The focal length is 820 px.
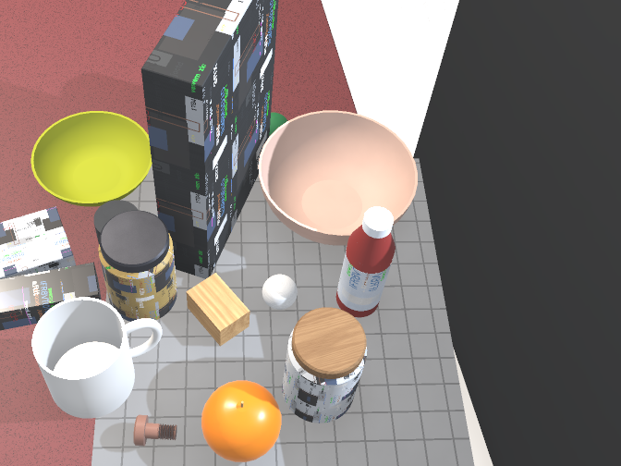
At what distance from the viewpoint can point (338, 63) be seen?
1168mm

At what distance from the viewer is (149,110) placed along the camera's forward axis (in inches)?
28.93

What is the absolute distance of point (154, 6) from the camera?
120.4cm

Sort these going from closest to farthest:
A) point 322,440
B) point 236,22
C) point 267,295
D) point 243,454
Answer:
1. point 236,22
2. point 243,454
3. point 322,440
4. point 267,295

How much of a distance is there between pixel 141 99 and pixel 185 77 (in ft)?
1.395

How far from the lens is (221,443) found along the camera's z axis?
0.781 m

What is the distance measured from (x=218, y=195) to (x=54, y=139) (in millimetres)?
273

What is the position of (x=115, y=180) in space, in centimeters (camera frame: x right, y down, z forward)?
(-24.2, -6.5, 101.0)

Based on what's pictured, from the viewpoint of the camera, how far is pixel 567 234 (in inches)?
45.05

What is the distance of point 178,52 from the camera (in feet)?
2.324

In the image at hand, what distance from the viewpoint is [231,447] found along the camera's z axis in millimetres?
779

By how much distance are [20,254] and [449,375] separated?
1.629ft

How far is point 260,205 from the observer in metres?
1.013

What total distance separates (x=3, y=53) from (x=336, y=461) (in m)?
0.722

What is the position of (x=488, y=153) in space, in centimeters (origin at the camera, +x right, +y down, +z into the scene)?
(29.6, -13.3, 137.2)

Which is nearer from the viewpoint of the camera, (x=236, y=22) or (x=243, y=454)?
(x=236, y=22)

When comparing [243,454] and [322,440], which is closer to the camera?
[243,454]
